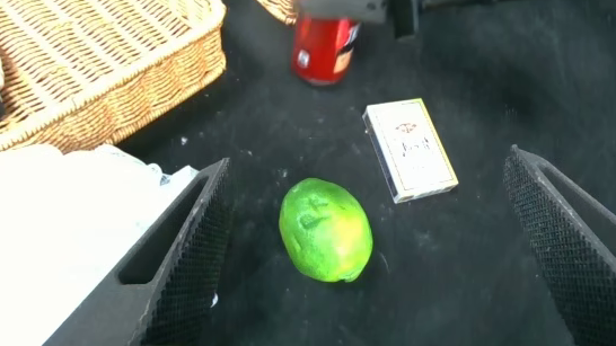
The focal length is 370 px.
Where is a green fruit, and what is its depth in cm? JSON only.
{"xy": [324, 230], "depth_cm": 24.9}
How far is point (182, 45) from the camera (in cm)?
27.7
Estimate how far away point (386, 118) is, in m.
0.35
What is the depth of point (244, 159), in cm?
32.0
